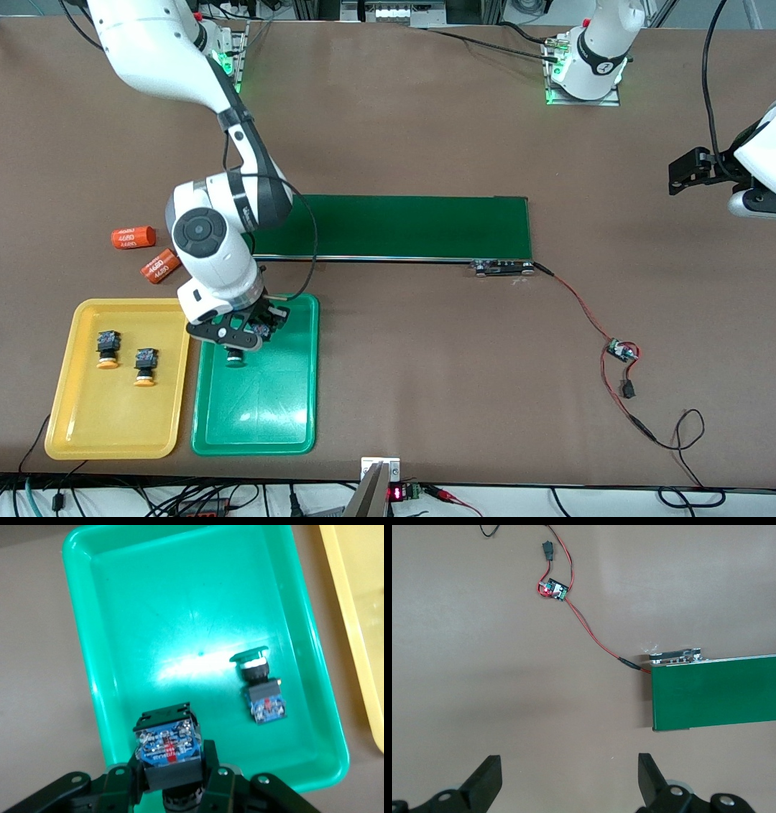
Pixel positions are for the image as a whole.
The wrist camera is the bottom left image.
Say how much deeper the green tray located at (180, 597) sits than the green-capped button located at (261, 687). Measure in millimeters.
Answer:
36
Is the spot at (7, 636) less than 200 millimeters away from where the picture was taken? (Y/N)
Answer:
N
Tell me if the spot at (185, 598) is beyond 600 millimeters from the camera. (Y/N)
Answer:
N
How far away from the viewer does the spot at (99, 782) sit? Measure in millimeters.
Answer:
114
